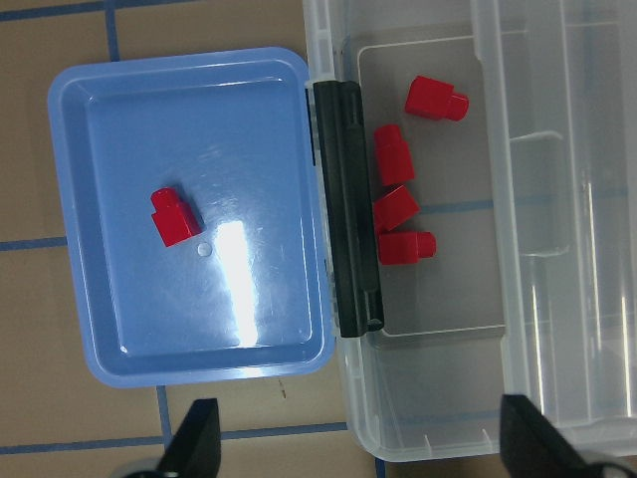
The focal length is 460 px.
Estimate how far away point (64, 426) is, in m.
0.53
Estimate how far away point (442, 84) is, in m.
0.44
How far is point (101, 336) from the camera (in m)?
0.50
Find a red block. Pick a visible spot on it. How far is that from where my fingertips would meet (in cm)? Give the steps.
Where the fingertips would meet: at (356, 406), depth ~ 16.0 cm
Red block: at (175, 221), depth ~ 46.9 cm
Ahead = object depth - fingertip depth = 46.9 - 16.0 = 30.9 cm
Right of the fingertips ~ -16.0 cm
Down from the fingertips ~ -7.7 cm
Total distance = sqrt(ahead**2 + right**2 + down**2) = sqrt(30.9**2 + (-16.0)**2 + (-7.7)**2) = 35.6 cm
